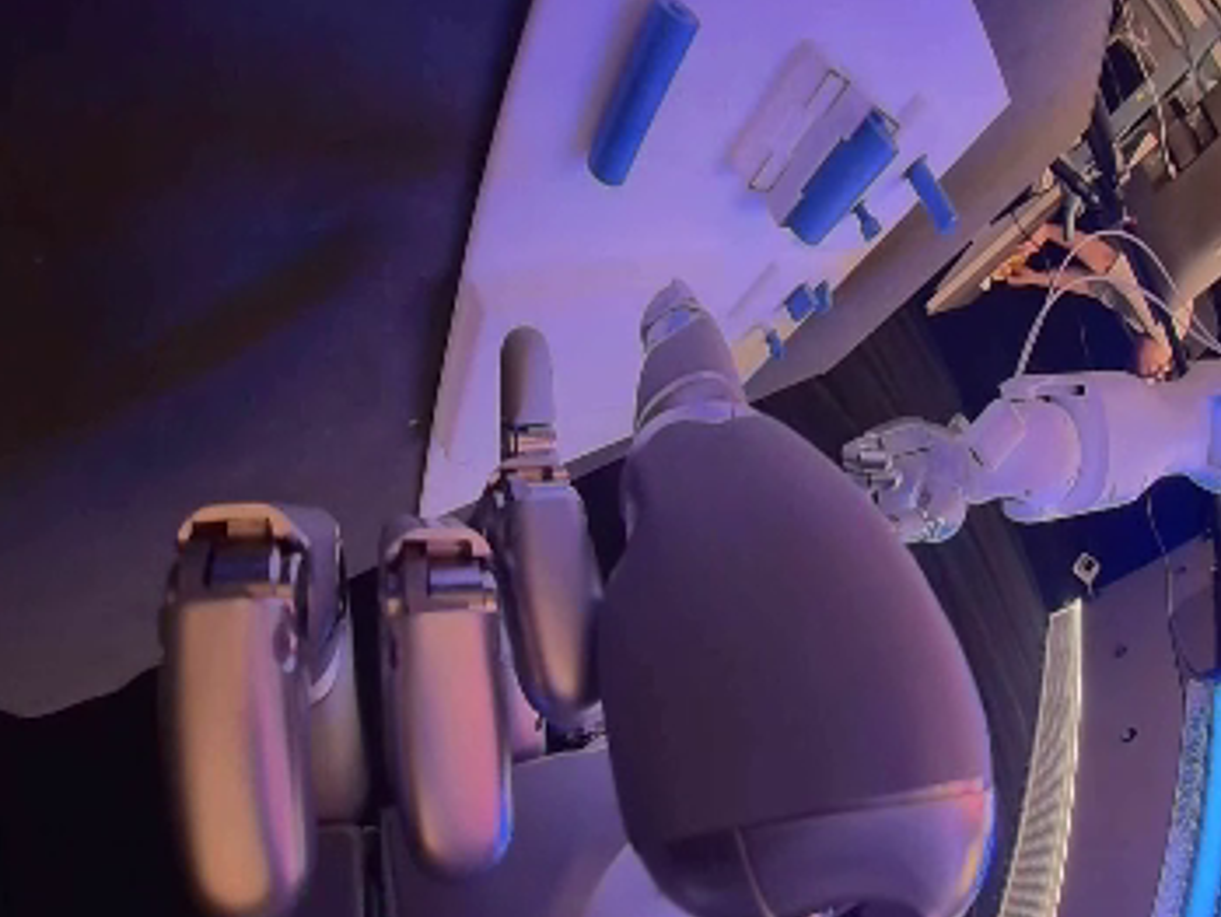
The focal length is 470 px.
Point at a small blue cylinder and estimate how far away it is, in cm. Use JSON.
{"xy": [666, 33], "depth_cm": 10.2}
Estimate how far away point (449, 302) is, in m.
0.171
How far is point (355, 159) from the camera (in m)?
0.103
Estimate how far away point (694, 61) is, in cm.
13.0
